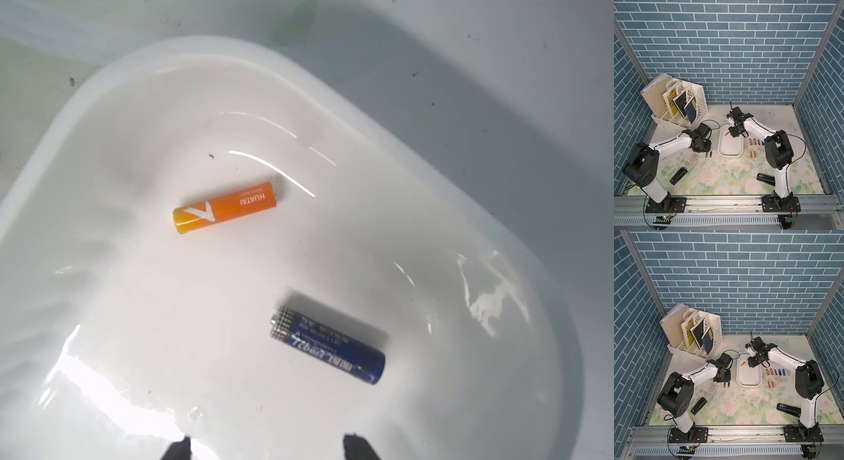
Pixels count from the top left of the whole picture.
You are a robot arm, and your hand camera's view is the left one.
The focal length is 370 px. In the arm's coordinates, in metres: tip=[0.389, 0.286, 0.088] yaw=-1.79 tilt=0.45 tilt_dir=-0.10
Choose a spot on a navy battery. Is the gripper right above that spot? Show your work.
Navy battery: at (328, 346)
Spot straight below the gripper: (265, 358)
Gap right in the image ≈ 0.026 m
Gap up in the image ≈ 0.008 m
Image right, in the arm's axes = (cos(yaw), sin(yaw)) = (cos(-1.79), sin(-1.79)) = (-0.217, -0.976)
Image up, in the arm's axes = (-sin(yaw), cos(yaw)) = (0.976, -0.217)
Move = gap right × image right + gap up × image up = 0.026 × (-0.217, -0.976) + 0.008 × (0.976, -0.217) = (0.002, -0.027) m
Goal = tip + move = (0.389, 0.286) + (0.002, -0.027) = (0.391, 0.259) m
Distance to move = √(0.002² + (-0.027)²) = 0.027 m
Lined up (within 0.02 m)? 0.027 ≥ 0.02, so no
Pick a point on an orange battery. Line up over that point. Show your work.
Orange battery: at (225, 208)
Spot straight below the gripper: (265, 358)
Gap right in the image ≈ -0.018 m
Gap up in the image ≈ 0.061 m
Image right, in the arm's axes = (cos(yaw), sin(yaw)) = (cos(-1.79), sin(-1.79)) = (-0.217, -0.976)
Image up, in the arm's axes = (-sin(yaw), cos(yaw)) = (0.976, -0.217)
Move = gap right × image right + gap up × image up = -0.018 × (-0.217, -0.976) + 0.061 × (0.976, -0.217) = (0.063, 0.004) m
Goal = tip + move = (0.389, 0.286) + (0.063, 0.004) = (0.452, 0.290) m
Distance to move = √(0.063² + 0.004²) = 0.063 m
Lined up before moving (within 0.02 m)? 0.063 ≥ 0.02, so no
